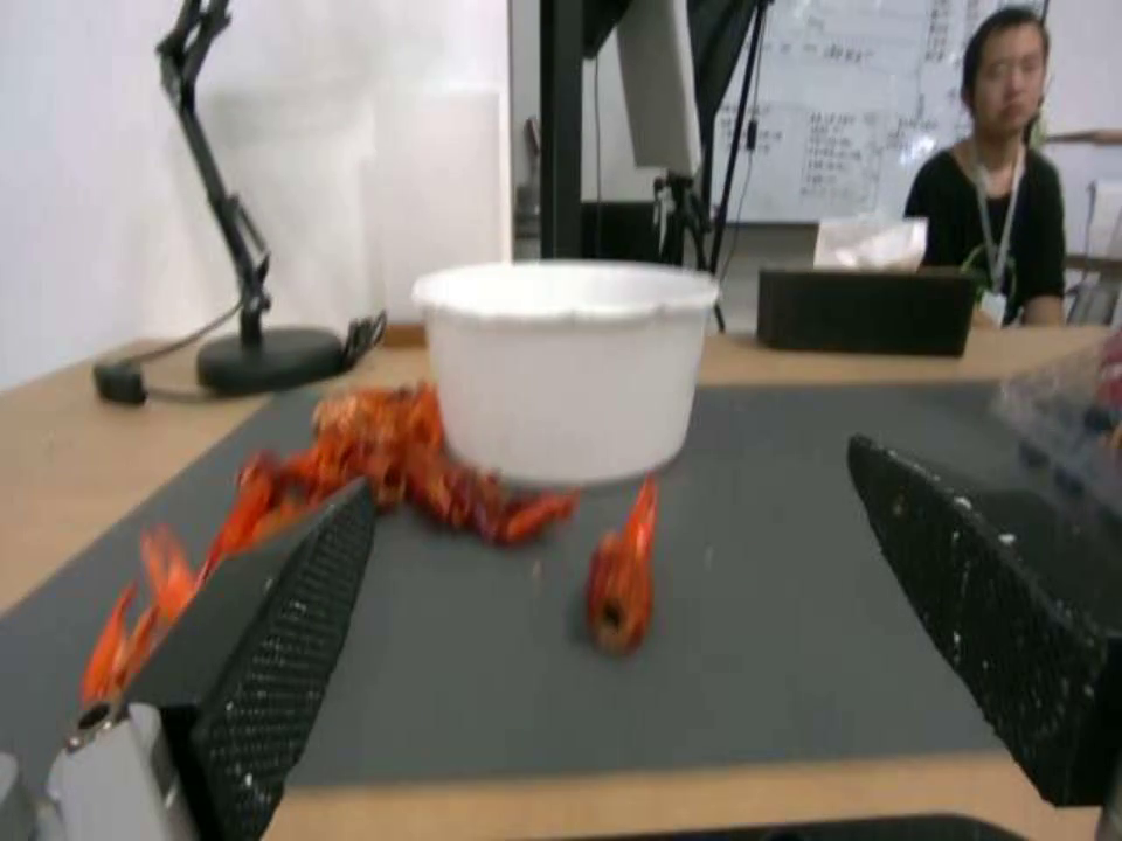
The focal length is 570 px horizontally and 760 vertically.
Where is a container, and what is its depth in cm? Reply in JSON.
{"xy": [562, 360], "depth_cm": 33.5}
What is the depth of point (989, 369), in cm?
62.4
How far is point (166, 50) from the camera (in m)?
0.58
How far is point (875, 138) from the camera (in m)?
2.40
